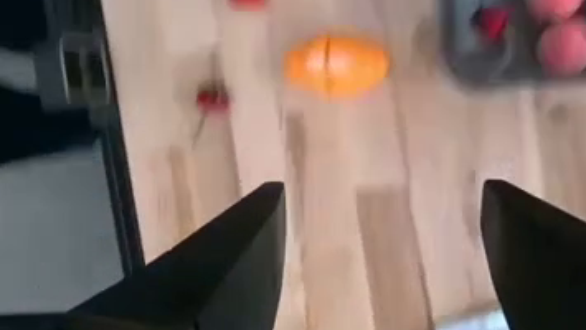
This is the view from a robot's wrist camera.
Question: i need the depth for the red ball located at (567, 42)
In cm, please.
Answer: 33.1 cm

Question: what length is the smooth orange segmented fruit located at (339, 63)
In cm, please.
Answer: 7.0 cm

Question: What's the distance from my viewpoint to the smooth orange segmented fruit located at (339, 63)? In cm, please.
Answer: 35.7 cm

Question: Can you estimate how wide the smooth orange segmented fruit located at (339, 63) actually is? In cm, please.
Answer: 4.0 cm

